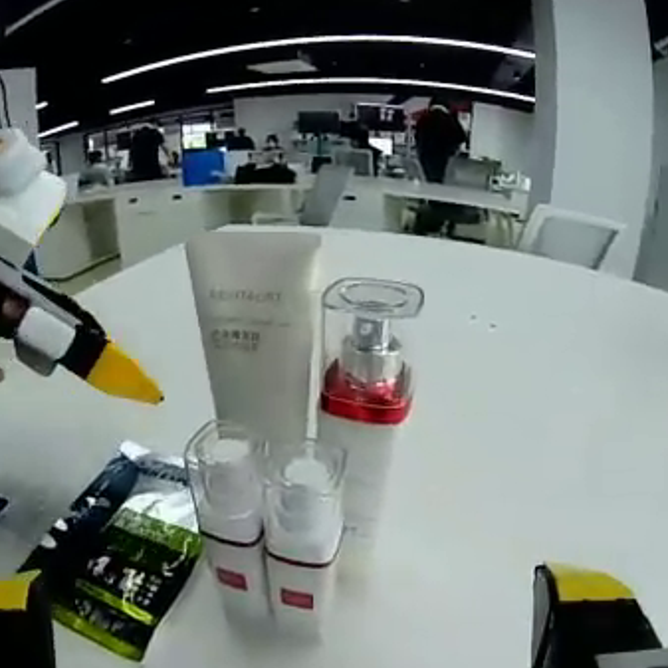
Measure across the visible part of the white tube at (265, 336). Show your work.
Actual size ≈ 5.0 cm
Opposite edges: (203, 336), (312, 336)
Size in pixels = 312 - 203 = 109 px
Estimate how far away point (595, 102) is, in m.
1.60
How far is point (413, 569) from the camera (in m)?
0.23
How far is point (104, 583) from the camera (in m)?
0.22
